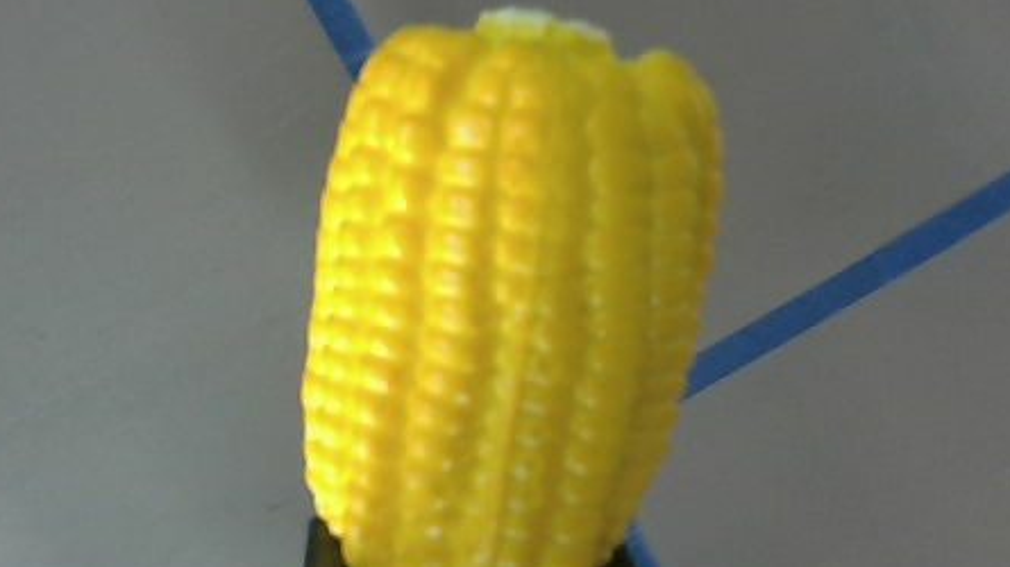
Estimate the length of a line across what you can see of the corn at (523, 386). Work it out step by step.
Real size ~ 4.7 cm
Endpoints: (307, 356), (676, 408)
Apparent size = sqrt((676 - 307)**2 + (408 - 356)**2) = 373 px
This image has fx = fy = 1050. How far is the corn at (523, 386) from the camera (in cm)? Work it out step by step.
Depth = focal length * real size / apparent size = 1050 * 4.7 / 373 = 13.2 cm
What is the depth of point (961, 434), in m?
0.294
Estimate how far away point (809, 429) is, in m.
0.292
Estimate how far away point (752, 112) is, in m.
0.283
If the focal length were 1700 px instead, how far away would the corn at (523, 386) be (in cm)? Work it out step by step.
Depth = focal length * real size / apparent size = 1700 * 4.7 / 373 = 21.4 cm
